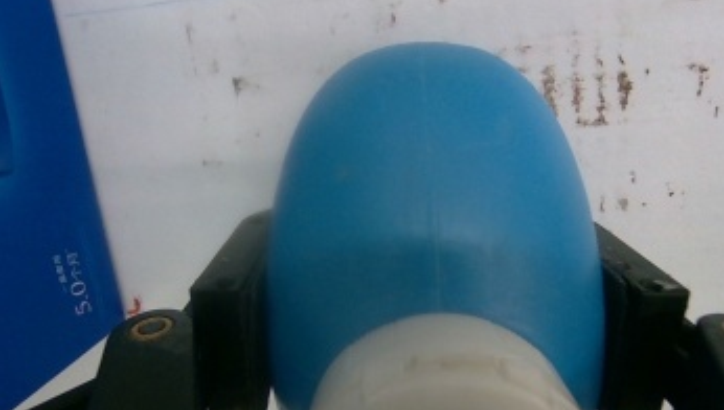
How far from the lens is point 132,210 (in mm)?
238

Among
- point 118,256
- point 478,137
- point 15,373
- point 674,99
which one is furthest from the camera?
point 118,256

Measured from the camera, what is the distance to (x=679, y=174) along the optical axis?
21.4 centimetres

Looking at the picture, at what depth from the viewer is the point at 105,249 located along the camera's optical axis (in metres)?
0.238

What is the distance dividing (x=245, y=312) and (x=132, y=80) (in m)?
0.193

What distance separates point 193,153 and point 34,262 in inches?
3.25

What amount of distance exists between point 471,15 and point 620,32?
2.63 inches

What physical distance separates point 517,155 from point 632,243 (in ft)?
0.600

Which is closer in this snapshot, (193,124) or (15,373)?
(15,373)

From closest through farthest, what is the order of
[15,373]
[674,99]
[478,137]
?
[478,137], [15,373], [674,99]

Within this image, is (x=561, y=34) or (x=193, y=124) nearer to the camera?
(x=561, y=34)

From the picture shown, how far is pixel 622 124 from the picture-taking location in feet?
0.691

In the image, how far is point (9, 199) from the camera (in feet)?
0.604

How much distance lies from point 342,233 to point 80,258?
19.9cm

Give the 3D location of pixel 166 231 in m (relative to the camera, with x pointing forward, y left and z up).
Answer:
(0.240, 0.103, -0.014)

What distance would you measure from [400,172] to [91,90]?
212 mm

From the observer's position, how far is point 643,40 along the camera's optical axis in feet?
0.661

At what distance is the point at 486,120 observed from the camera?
0.081 metres

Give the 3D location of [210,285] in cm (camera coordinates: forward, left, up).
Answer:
(7.4, 2.5, -1.3)

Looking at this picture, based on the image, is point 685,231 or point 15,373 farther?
point 685,231

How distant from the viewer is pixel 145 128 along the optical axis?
0.228m

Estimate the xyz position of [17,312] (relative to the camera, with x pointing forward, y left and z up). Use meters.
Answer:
(0.186, 0.141, -0.044)

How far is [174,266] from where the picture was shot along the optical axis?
0.244 m
